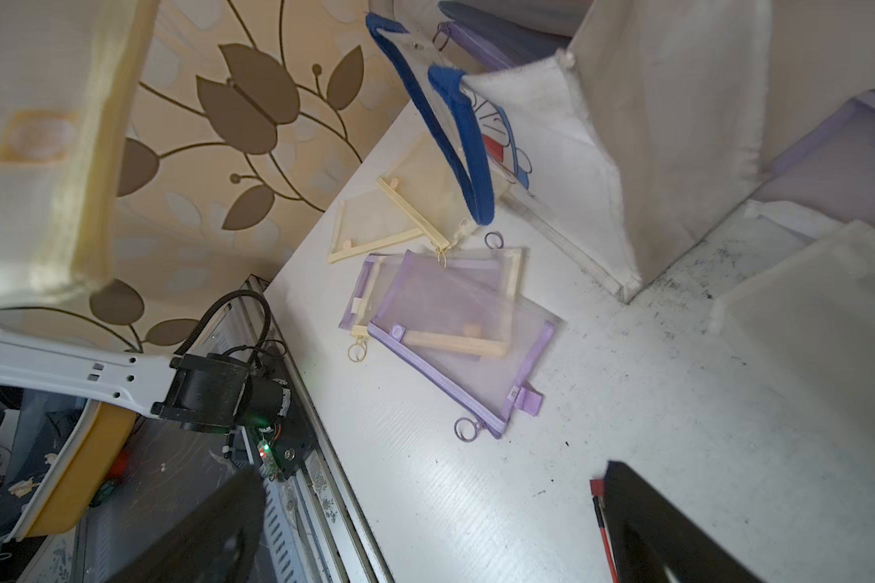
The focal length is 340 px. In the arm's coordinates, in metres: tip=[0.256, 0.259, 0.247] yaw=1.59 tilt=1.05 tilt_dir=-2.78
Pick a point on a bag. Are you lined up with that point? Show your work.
Bag: pixel (474, 338)
Spot straight below the gripper: (576, 490)
Error right in the picture: about -0.078 m
Error up in the picture: about 0.139 m
Picture right, in the arm's axes = (cos(yaw), sin(yaw)) = (cos(1.59), sin(1.59)) = (-0.019, 1.000)
Picture up, in the arm's axes = (-sin(yaw), cos(yaw)) = (-1.000, -0.019)
Move = error right * picture right + error up * picture up = -0.078 * (-0.019, 1.000) + 0.139 * (-1.000, -0.019) = (-0.138, -0.081) m
Target = tip + move = (0.256, 0.259) + (-0.138, -0.081) = (0.118, 0.178) m
Distance to move = sqrt((-0.138)^2 + (-0.081)^2) = 0.160 m
Lined up (within 0.02 m)? 0.160 >= 0.02, so no
